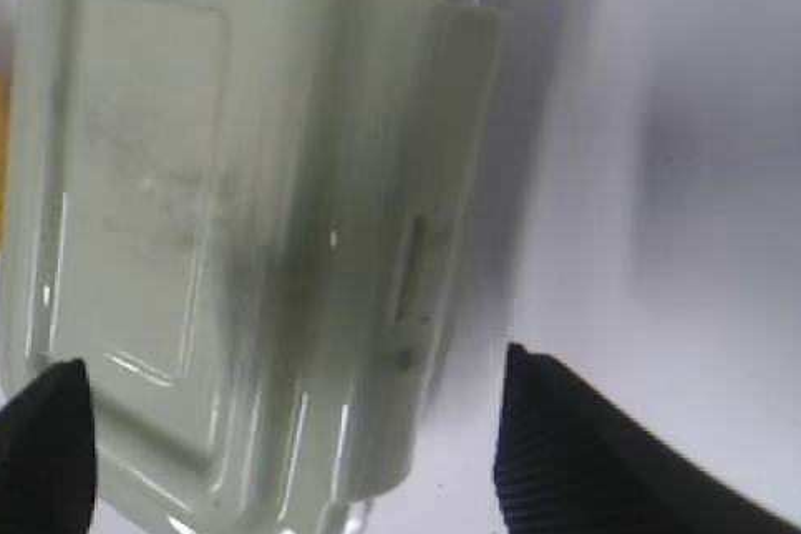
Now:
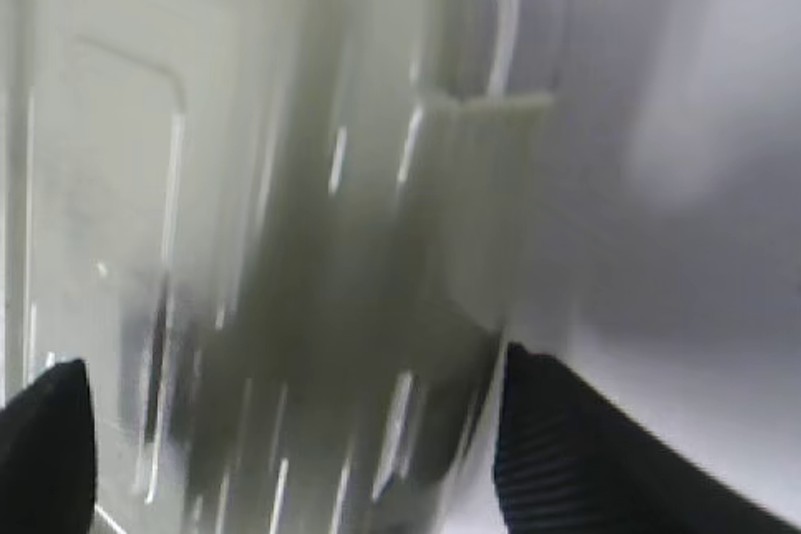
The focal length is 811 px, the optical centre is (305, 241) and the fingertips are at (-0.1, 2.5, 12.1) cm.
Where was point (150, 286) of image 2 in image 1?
[195, 186]
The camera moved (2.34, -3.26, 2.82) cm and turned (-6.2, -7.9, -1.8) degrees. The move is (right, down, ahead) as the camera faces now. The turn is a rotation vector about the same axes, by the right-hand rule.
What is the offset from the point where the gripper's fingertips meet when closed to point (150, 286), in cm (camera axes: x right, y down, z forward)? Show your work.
Match in image 1: (195, 186)
Lens distortion: small
With the camera's turn undone = (195, 186) rotated by (6.2, 7.9, 1.8) degrees = (310, 96)
Shift in y = 96 - 286 = -190 px
Pixels from centre = 96 - 241 = -145 px
Depth = (focal length · move down - pixels from centre · move ahead) / shift = (811 · (-3.26) - (-145) · 2.82) / (-190) = (-2643.86 - (-408.9)) / (-190) = -2234.96 / (-190) = 11.8 cm
Right of the camera = (x - centre x) · depth / focal length = (150 - 305) · 11.8 / 811 = -2.3 cm
Down from the camera = (y - centre y) · depth / focal length = (286 - 241) · 11.8 / 811 = 0.7 cm
Offset = (right, down, depth) - fingertips = (-2.3, 0.7, 11.8) - (-0.1, 2.5, 12.1) = (-2.2, -1.8, -0.3) cm
Is that point where the fingertips would close? no
